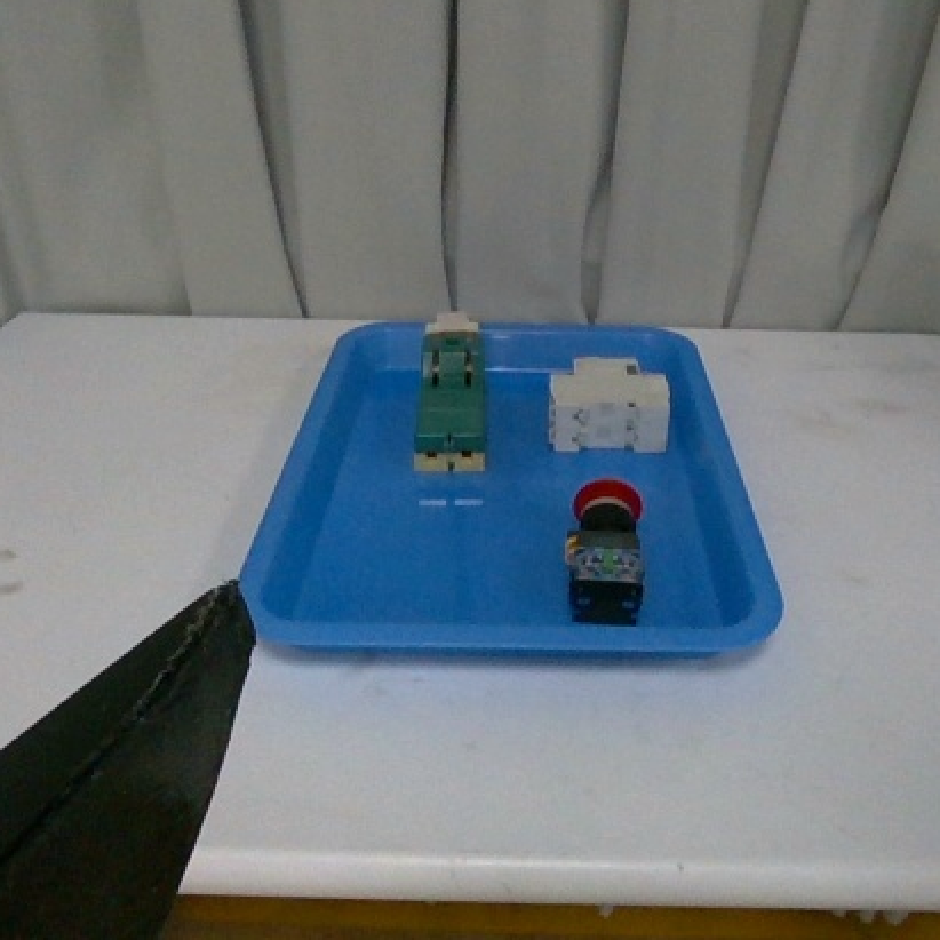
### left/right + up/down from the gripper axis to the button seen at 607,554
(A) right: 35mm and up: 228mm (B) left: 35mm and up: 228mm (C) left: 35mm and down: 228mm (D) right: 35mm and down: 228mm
(D) right: 35mm and down: 228mm

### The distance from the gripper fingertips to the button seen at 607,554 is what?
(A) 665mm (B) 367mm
(B) 367mm

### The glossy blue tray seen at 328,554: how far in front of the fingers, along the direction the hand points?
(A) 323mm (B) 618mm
(A) 323mm

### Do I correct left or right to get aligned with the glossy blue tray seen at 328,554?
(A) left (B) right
(A) left

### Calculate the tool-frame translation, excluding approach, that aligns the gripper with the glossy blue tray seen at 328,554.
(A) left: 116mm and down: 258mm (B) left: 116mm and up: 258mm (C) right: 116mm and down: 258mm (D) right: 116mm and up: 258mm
(A) left: 116mm and down: 258mm

